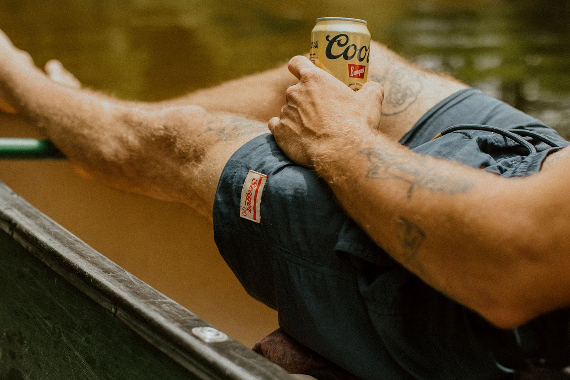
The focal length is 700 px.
Query: Give the depth of the gold beer can at pixel (342, 49) relative to the camera. Report lengths in centimeters. Digits only.
Result: 78.8
Query: How far is the seager label tag at pixel (252, 195) beyond the surface at (494, 233) as seen from the camera (centimeters)? Digits only.
Result: 16.8
Query: distance camera the surface at (553, 232)
Report lengths in centimeters. Digits only.
Result: 55.6
Query: Distance of the surface at (342, 77) from the lens (centimeters)? Digits only.
Result: 79.6
Query: At what distance from the camera does the surface at (454, 116) appear (centimeters)? Digits only.
Result: 94.7
